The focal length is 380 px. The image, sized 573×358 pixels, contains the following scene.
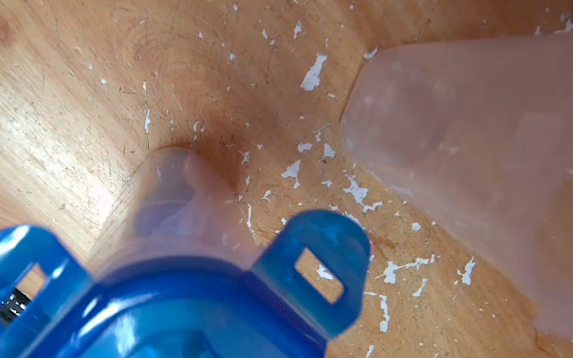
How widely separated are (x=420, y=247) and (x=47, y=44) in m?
0.264

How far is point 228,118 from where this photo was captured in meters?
0.226

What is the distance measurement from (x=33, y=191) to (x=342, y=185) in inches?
7.67

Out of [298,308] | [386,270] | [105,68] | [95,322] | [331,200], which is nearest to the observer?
[95,322]

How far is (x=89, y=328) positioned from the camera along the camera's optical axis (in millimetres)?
75

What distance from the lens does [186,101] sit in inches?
8.53

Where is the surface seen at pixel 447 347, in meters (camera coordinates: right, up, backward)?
(0.118, -0.122, -0.319)

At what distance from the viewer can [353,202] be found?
26.3cm

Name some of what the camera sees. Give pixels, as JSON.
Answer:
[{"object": "lidded cup", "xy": [173, 200]}, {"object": "open cup", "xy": [539, 177]}]

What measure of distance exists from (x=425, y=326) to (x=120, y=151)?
25.1 cm

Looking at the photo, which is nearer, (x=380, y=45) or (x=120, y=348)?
(x=120, y=348)

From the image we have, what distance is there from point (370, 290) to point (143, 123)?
0.191 metres

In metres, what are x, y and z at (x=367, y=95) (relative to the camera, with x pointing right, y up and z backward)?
(0.043, 0.044, -0.243)

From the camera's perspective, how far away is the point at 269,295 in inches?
3.65

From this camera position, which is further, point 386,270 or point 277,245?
point 386,270

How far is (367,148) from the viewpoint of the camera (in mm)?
254

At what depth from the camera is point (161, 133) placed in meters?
0.217

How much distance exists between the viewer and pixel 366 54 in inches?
9.40
